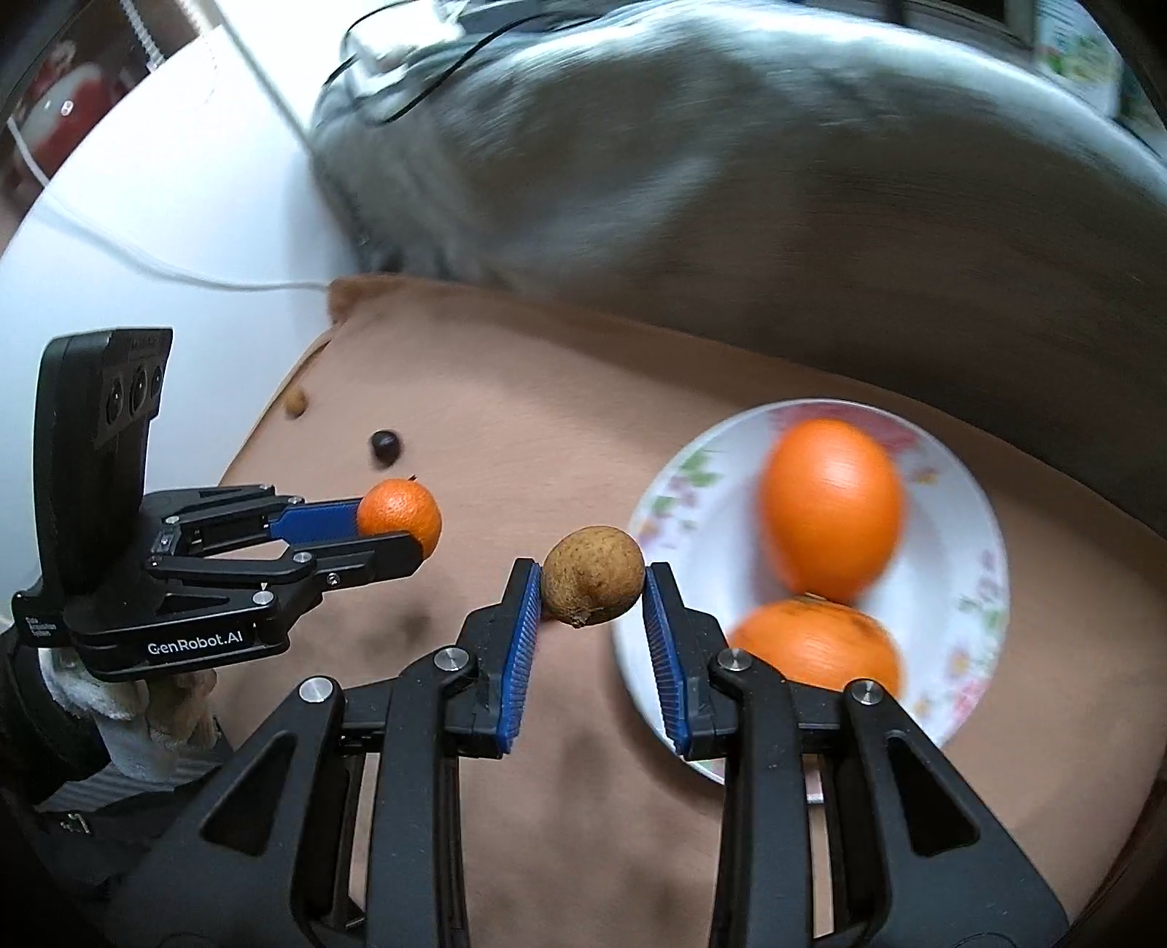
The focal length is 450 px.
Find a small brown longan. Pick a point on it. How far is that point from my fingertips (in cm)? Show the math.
Where the fingertips would meet: at (590, 584), depth ≈ 12.9 cm
Small brown longan: at (593, 575), depth ≈ 11.1 cm
Ahead = object depth - fingertip depth = 11.1 - 12.9 = -1.8 cm
Right of the fingertips ≈ 0.0 cm
Down from the fingertips ≈ -0.8 cm
Total distance = √(ahead² + right² + down²) = √((-1.8)² + 0.0² + (-0.8)²) = 2.0 cm
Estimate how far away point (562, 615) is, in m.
0.12
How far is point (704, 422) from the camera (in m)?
0.24
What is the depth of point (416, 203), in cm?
29.4
